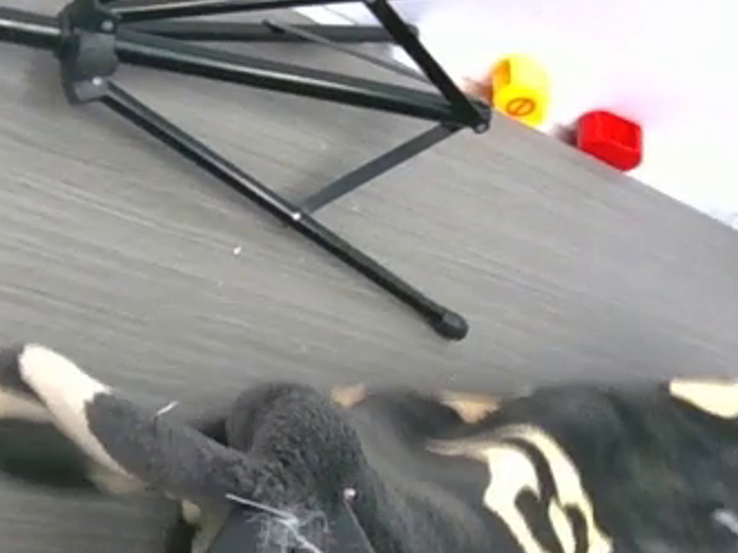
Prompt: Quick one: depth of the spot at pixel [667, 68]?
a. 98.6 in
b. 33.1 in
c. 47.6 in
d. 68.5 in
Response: b

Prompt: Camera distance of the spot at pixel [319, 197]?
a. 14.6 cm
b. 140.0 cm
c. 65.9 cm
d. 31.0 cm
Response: c

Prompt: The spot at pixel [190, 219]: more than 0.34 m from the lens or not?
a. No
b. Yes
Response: b

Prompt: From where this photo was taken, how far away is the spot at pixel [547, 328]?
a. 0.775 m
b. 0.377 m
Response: a

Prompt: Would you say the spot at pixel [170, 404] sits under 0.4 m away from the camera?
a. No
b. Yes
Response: a

